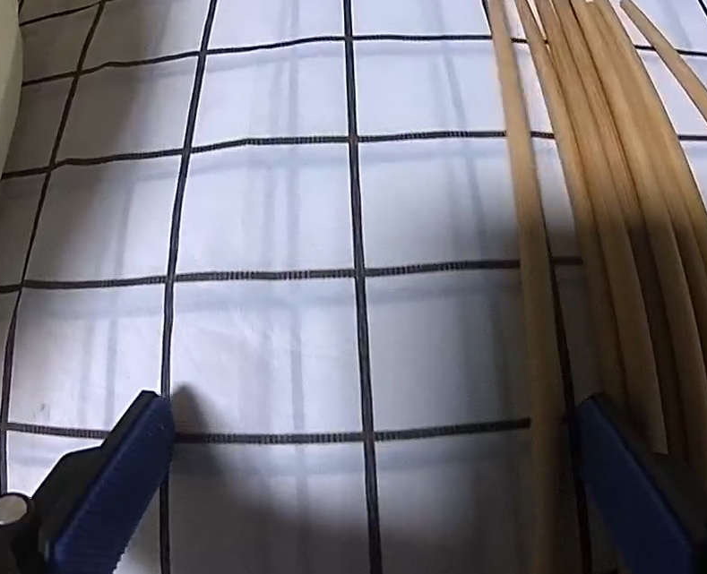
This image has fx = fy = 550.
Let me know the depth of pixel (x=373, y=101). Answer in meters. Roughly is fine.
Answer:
0.15
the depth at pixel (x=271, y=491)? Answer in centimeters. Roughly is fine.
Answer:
11
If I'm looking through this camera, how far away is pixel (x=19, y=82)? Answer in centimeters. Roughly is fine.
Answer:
15
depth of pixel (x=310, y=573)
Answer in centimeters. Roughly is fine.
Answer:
11
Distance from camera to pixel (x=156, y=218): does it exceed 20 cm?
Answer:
no
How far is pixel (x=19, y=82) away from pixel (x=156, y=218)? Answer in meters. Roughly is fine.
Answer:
0.07
